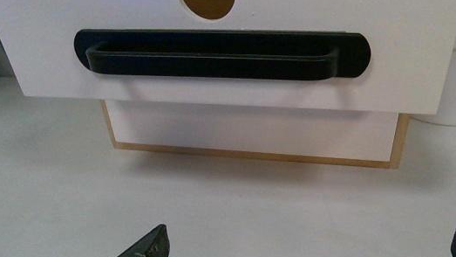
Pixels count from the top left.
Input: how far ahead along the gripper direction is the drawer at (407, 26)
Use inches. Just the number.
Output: 6.1
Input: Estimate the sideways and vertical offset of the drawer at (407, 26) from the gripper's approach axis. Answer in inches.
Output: 3.0 right, 1.2 up
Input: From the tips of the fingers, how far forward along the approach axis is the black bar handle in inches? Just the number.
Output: 5.9
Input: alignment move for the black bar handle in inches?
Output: 1.5 left, 0.6 up
